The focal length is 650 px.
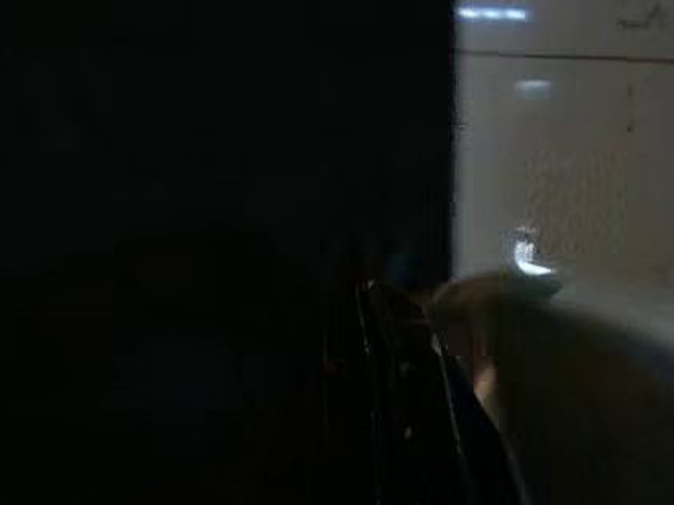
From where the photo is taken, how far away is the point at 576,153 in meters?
0.69

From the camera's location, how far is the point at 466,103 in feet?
2.16

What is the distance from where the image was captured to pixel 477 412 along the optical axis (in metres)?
0.08

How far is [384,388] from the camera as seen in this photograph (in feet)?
0.27

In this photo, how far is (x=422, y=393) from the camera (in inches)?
3.21

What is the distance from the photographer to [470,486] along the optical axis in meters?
0.07
